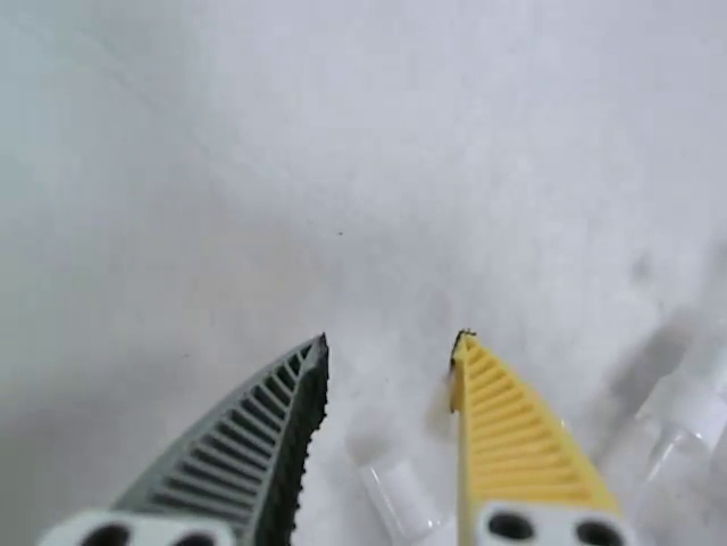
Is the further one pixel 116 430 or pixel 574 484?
pixel 116 430

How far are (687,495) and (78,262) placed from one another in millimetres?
222

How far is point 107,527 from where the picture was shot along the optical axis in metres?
0.07

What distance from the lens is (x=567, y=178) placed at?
0.644 feet

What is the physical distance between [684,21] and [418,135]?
0.419 ft

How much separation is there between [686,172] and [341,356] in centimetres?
15.0

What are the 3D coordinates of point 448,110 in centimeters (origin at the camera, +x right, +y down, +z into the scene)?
(3.3, -6.5, 20.2)

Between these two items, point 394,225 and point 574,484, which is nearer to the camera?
point 574,484

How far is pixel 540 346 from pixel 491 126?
8.6cm

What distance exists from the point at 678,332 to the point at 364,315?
11.3 centimetres

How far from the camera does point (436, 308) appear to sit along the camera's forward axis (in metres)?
0.18

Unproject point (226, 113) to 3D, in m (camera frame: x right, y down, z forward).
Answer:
(-0.053, -0.063, 0.198)

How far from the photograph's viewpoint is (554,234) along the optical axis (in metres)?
0.19

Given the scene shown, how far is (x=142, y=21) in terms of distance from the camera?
207 mm

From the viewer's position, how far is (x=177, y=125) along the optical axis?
0.643 feet

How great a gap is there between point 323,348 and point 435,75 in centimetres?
13.2

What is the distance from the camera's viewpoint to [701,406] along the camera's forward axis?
0.18m

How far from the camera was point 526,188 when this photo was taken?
0.640 ft

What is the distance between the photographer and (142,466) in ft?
0.54

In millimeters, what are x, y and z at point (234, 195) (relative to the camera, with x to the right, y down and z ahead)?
(-48, -30, 190)
